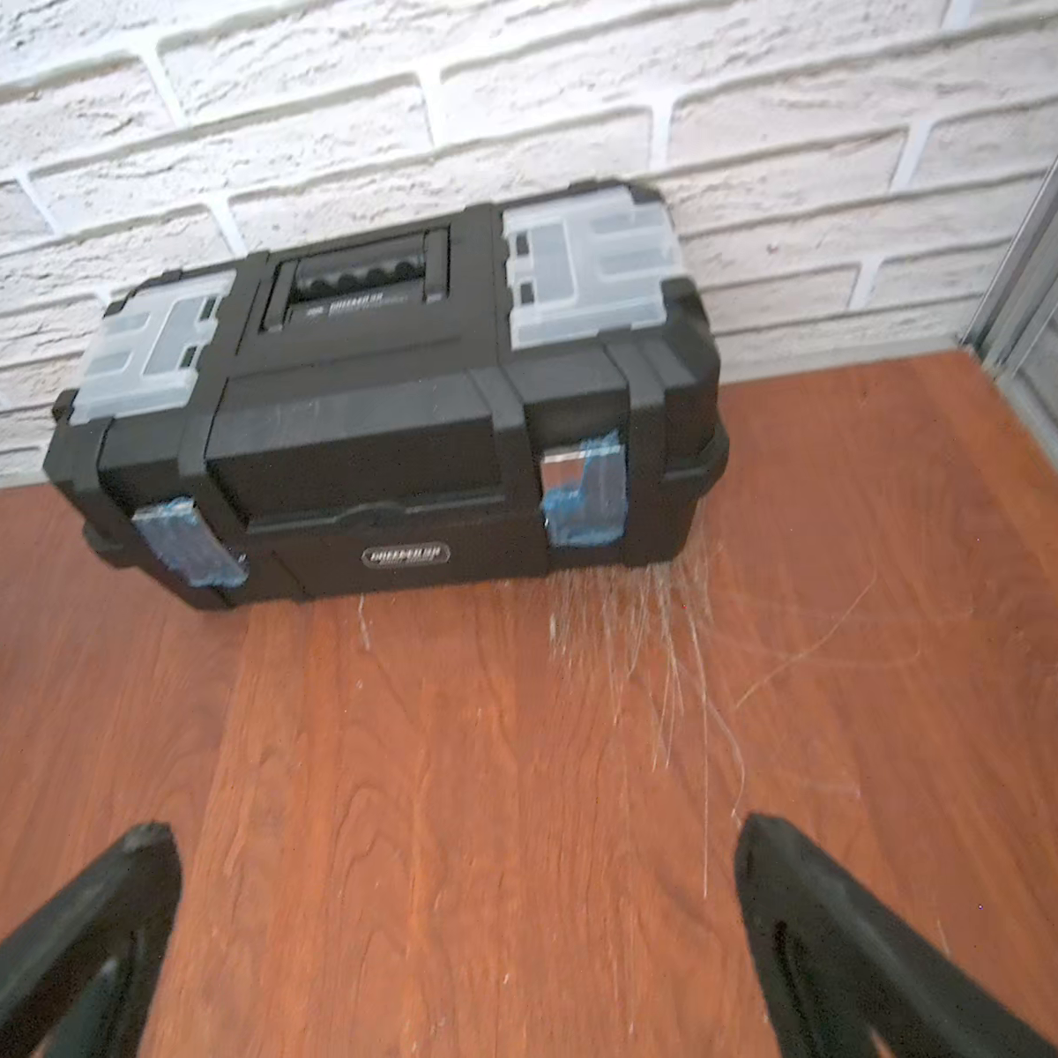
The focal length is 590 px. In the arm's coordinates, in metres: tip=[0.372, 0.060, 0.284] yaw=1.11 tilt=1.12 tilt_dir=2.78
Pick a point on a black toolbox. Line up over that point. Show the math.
Black toolbox: at (428, 402)
Where the gripper would land: (570, 963)
Offset right in the image ≈ -0.044 m
Offset up in the image ≈ 0.218 m
Image right, in the arm's axes = (cos(yaw), sin(yaw)) = (cos(1.11), sin(1.11)) = (0.445, 0.896)
Image up, in the arm's axes = (-sin(yaw), cos(yaw)) = (-0.896, 0.445)
Move = offset right × image right + offset up × image up = -0.044 × (0.445, 0.896) + 0.218 × (-0.896, 0.445) = (-0.215, 0.058) m
New position = tip + move = (0.372, 0.060) + (-0.215, 0.058) = (0.157, 0.118) m
Distance to move = √((-0.215)² + 0.058²) = 0.223 m
Already lined up (within 0.02 m)? 0.223 ≥ 0.02, so no
